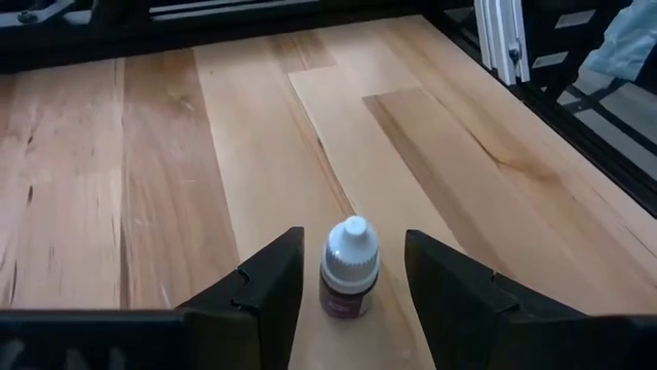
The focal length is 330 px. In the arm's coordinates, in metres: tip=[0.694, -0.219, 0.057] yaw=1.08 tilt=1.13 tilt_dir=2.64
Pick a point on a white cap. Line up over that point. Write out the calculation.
White cap: pixel (350, 258)
Where the gripper would land: (361, 246)
Error right in the image ≈ -0.005 m
Error up in the image ≈ -0.012 m
Image right, in the arm's axes = (cos(yaw), sin(yaw)) = (cos(1.08), sin(1.08)) = (0.471, 0.882)
Image up, in the arm's axes = (-sin(yaw), cos(yaw)) = (-0.882, 0.471)
Move = error right · image right + error up · image up = -0.005 · (0.471, 0.882) + (-0.012) · (-0.882, 0.471) = (0.008, -0.010) m
Target = tip + move = (0.694, -0.219) + (0.008, -0.010) = (0.702, -0.229) m
Length of the move = √(0.008² + (-0.010)²) = 0.013 m
Lined up before moving (within 0.02 m)? 0.013 < 0.02, so yes
